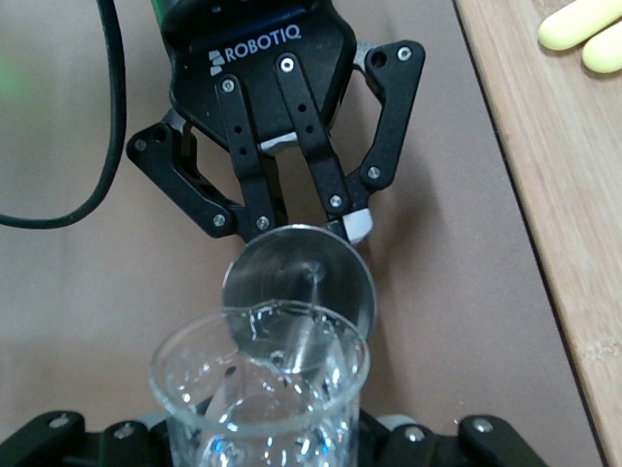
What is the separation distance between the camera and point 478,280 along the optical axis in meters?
0.23

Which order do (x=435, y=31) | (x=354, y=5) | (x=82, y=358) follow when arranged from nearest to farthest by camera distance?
(x=435, y=31)
(x=354, y=5)
(x=82, y=358)

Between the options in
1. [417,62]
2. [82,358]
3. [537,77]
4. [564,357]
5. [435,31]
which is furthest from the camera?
[82,358]

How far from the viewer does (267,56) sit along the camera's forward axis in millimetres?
166

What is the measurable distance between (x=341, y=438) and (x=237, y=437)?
2.6 centimetres

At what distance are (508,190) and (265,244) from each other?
15.4 cm

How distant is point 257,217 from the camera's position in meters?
0.17

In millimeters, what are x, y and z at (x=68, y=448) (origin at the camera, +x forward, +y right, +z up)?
(100, -56, -50)

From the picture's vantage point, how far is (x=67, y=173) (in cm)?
40.6

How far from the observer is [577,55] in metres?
0.22

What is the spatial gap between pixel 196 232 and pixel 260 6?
0.19 m

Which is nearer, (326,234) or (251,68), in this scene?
(326,234)

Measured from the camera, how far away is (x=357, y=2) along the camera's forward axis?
31.2 cm

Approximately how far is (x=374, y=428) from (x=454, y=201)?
0.16 m

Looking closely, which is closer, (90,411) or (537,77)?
(537,77)

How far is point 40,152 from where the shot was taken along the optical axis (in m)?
0.43

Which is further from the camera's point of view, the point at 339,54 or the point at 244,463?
the point at 339,54

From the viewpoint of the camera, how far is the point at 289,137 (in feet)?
0.55

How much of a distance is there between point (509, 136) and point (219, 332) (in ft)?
0.59

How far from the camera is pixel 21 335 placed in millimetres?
376

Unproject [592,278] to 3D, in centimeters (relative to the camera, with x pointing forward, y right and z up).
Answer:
(19.3, 12.7, -2.0)

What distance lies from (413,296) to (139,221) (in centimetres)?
22.8

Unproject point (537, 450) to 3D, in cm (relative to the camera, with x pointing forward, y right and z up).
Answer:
(20.0, 10.6, -10.1)
